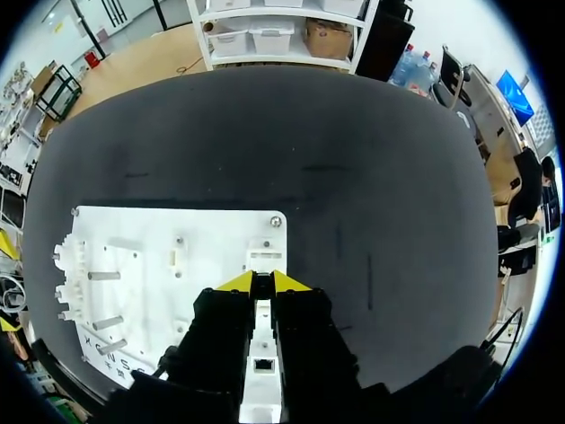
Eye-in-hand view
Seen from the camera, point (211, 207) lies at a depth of 16.7 centimeters.
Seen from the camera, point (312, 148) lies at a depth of 18.7 centimeters.
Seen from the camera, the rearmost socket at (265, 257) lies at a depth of 13.4 centimeters.
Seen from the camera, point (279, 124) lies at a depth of 19.3 centimeters.
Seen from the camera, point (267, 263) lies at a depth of 13.2 centimeters.
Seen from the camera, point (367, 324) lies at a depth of 14.6 centimeters.
